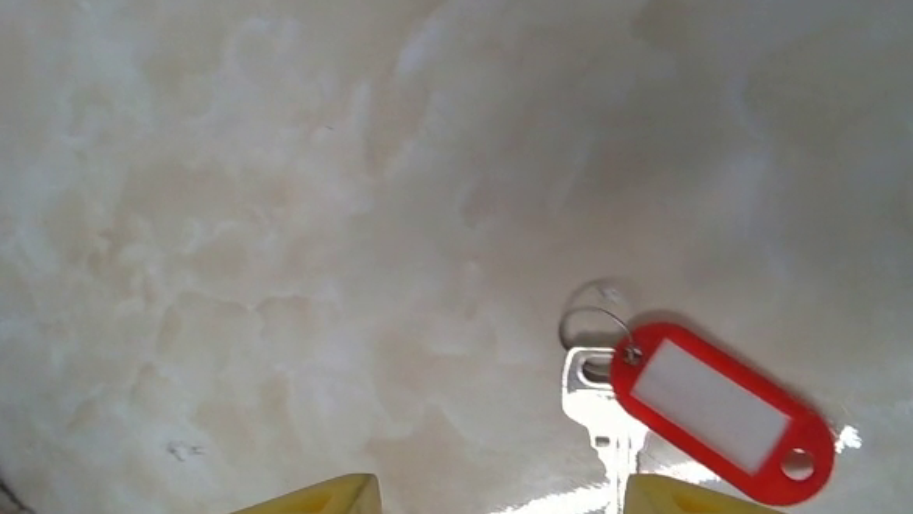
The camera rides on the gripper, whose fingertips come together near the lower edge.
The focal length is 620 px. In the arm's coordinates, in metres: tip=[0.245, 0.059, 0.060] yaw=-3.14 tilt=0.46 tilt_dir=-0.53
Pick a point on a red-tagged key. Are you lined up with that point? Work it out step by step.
Red-tagged key: at (720, 410)
Going straight down, the gripper lands at: (590, 378)
Offset right in the picture ≈ 0.028 m
Offset up in the picture ≈ -0.004 m
Picture right, in the arm's axes = (cos(yaw), sin(yaw)) = (cos(-3.14), sin(-3.14)) = (-1.000, -0.002)
Picture up, in the arm's axes = (-sin(yaw), cos(yaw)) = (0.002, -1.000)
Move = offset right × picture right + offset up × picture up = 0.028 × (-1.000, -0.002) + (-0.004) × (0.002, -1.000) = (-0.028, 0.004) m
Target = tip + move = (0.245, 0.059) + (-0.028, 0.004) = (0.217, 0.063) m
Distance to move = √((-0.028)² + 0.004²) = 0.028 m
Lined up (within 0.02 m)? 0.028 ≥ 0.02, so no
